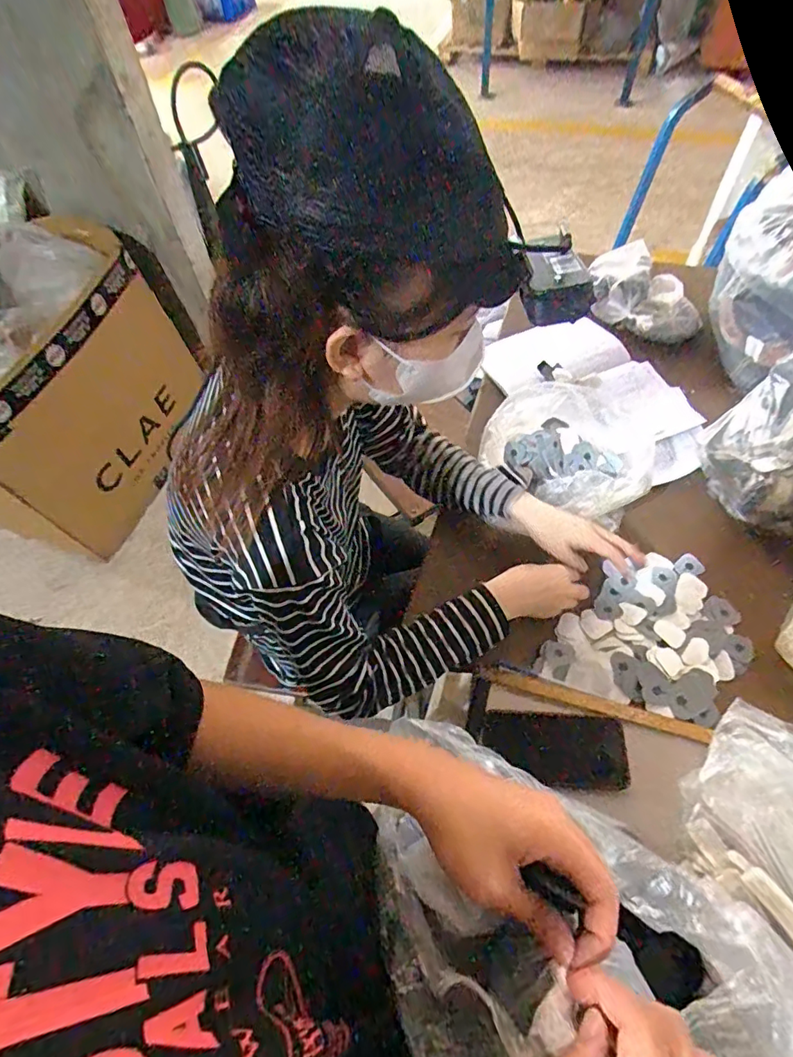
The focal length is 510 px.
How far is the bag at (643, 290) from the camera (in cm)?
100.8
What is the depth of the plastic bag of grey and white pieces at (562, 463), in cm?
78.9
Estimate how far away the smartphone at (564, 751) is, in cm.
60.0
